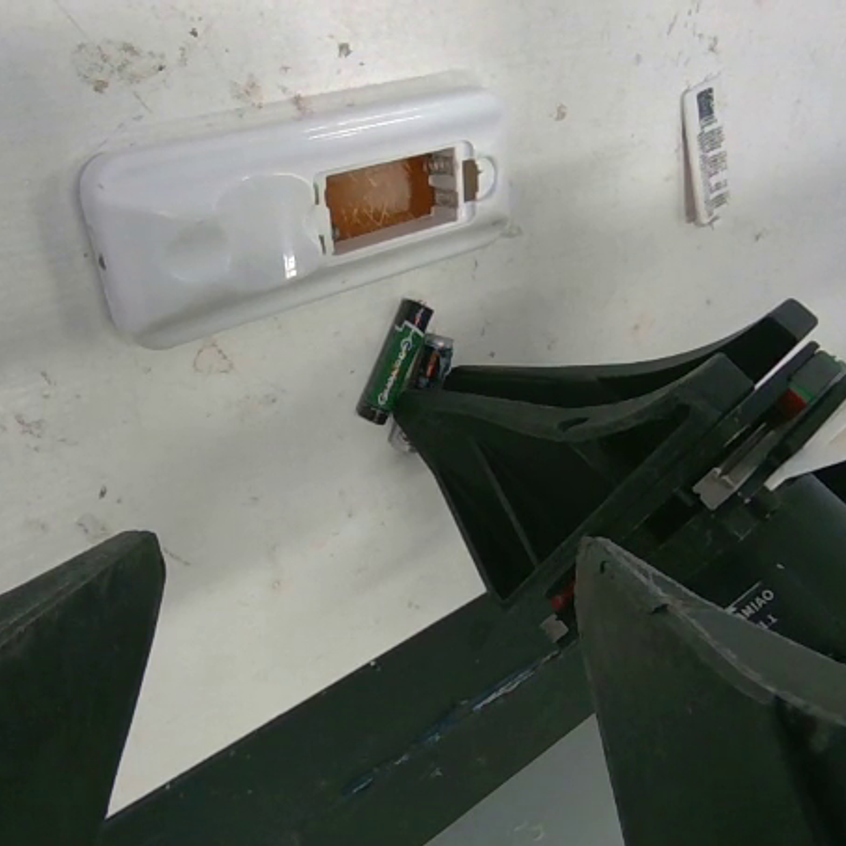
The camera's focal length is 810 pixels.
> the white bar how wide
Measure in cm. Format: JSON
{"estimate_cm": 4.8}
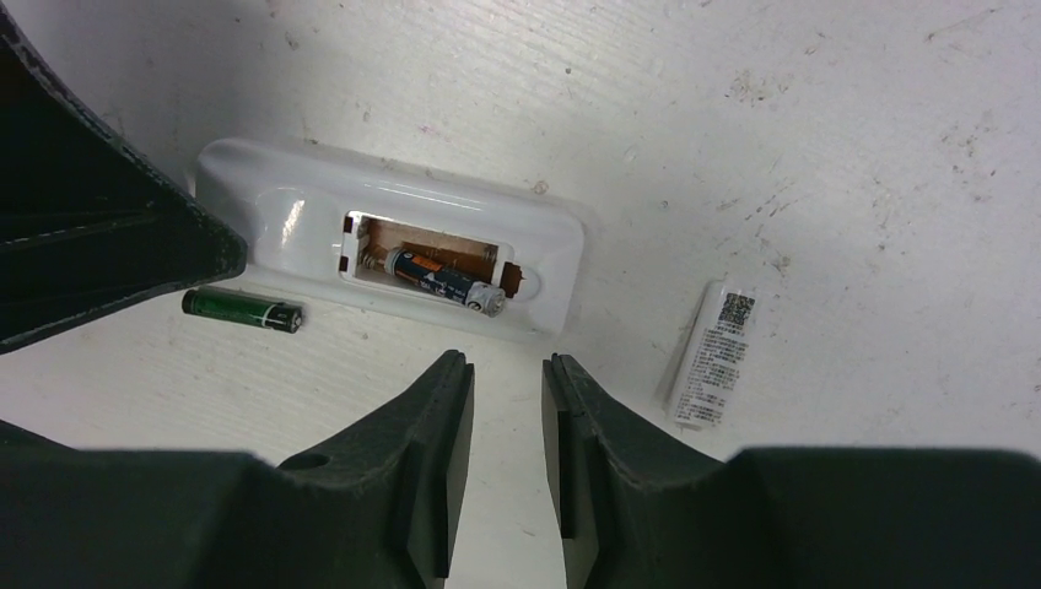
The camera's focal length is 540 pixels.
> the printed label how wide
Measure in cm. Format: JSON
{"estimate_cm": 2.1}
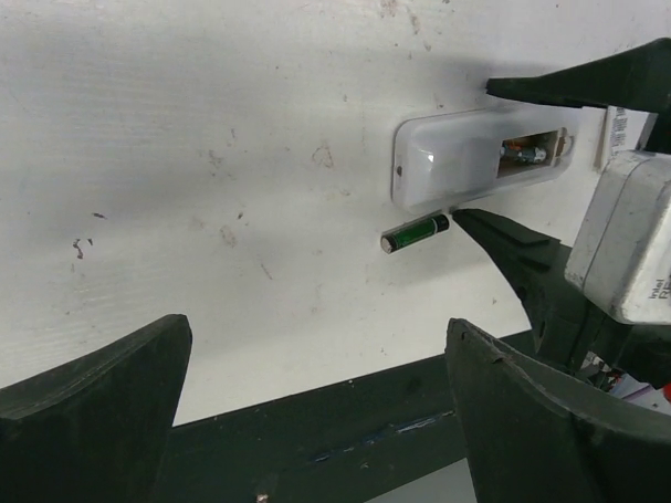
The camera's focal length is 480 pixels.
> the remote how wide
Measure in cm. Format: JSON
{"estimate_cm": 4.7}
